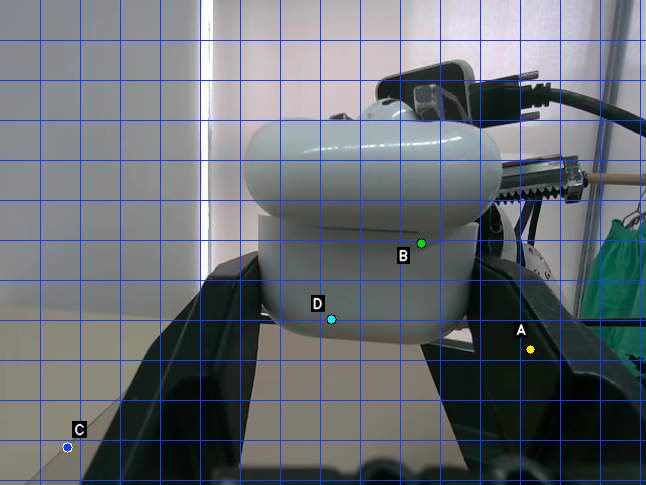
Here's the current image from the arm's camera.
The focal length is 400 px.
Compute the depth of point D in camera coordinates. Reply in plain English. 9.3cm or so.
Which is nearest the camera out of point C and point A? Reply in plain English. Closer: point A
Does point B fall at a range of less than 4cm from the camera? no
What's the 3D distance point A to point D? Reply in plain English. approx 4.2cm
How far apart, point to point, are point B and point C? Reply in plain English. 45.5cm
